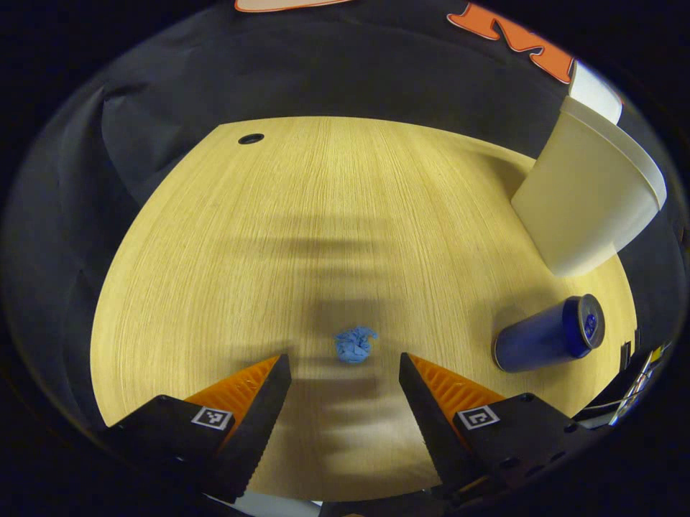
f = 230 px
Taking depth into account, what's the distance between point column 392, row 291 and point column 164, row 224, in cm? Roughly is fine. Estimated: 34 cm.
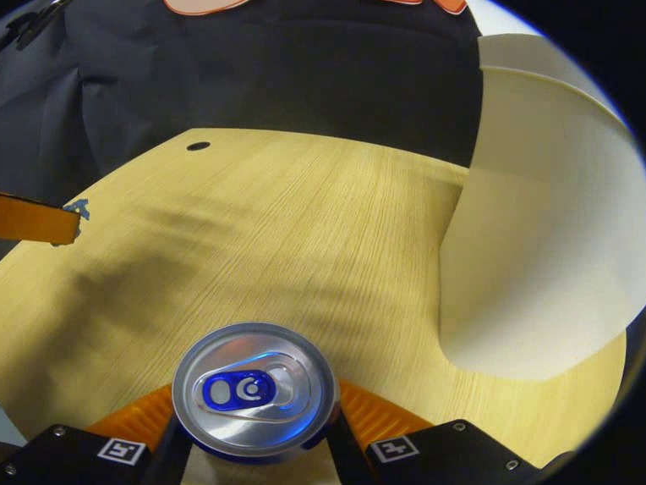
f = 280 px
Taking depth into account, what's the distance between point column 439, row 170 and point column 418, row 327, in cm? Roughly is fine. Estimated: 43 cm.
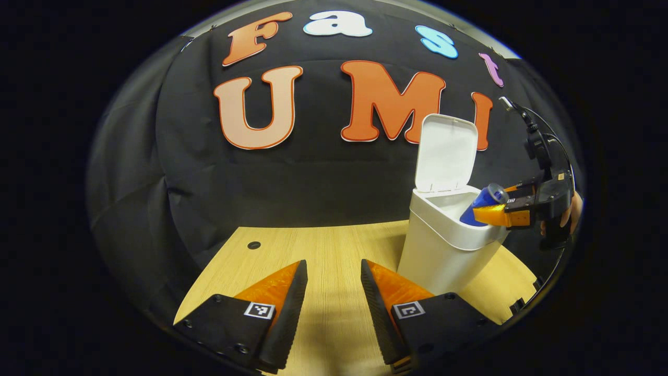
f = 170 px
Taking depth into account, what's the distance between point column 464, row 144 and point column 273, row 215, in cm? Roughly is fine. Estimated: 66 cm.
